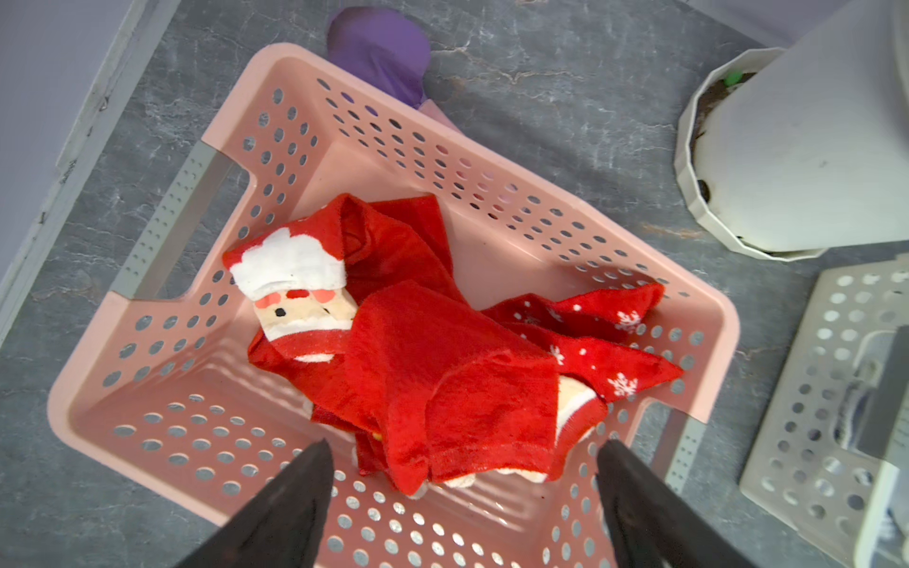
- How far forward, along the gripper's axis, is the pink basket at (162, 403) from the tips of the jaws?
- 75 millimeters
- Where does the pink basket sit laterally compared with the fingertips?
- left: 175 millimeters
